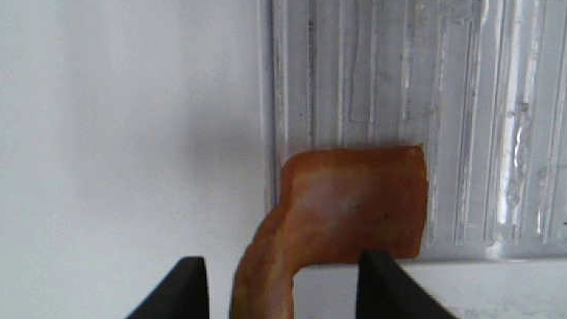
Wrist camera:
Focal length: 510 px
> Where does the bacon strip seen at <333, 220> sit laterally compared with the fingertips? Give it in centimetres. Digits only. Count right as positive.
+2
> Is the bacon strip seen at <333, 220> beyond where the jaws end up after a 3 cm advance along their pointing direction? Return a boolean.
True
